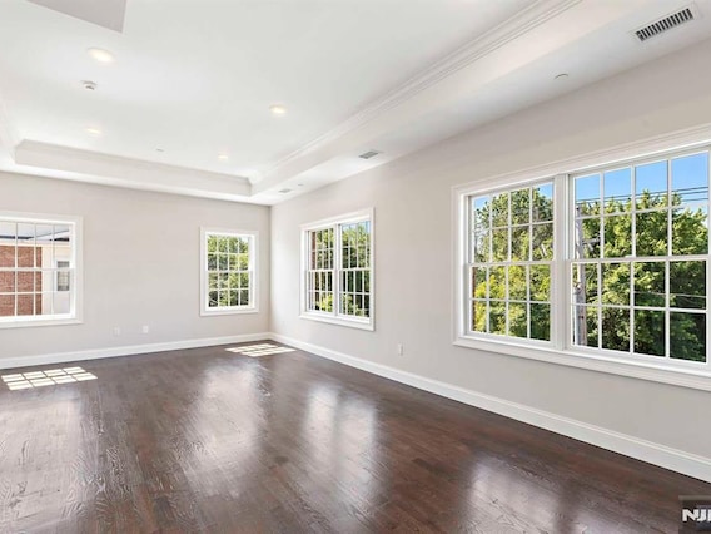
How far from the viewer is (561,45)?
2661 mm

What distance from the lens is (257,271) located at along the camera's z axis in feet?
26.2

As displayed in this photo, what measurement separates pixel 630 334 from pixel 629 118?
5.41 feet

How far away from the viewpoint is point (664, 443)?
2754 millimetres

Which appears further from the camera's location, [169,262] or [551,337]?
[169,262]

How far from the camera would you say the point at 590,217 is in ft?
10.8

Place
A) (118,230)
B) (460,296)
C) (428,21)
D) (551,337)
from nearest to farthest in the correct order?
1. (428,21)
2. (551,337)
3. (460,296)
4. (118,230)

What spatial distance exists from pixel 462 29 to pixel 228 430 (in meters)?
3.76

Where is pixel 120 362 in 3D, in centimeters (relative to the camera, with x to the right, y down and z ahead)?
(-357, 146, 600)

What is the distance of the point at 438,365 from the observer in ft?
14.6

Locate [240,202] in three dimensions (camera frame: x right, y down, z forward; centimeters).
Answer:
(-224, -126, 772)

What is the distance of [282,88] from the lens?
12.6 ft

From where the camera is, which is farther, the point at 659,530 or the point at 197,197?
the point at 197,197

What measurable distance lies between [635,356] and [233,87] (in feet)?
13.8

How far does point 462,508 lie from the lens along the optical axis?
227cm

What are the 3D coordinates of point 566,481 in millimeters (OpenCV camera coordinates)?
(1378, 1403, 2564)

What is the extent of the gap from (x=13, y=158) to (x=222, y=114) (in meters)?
2.98

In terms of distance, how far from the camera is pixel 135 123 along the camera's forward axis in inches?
184

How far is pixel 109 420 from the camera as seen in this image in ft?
12.0

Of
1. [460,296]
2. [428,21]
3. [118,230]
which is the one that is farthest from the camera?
[118,230]

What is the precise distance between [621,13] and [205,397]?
4.81 metres

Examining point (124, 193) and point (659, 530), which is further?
point (124, 193)

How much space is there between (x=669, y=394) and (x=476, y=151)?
266 cm
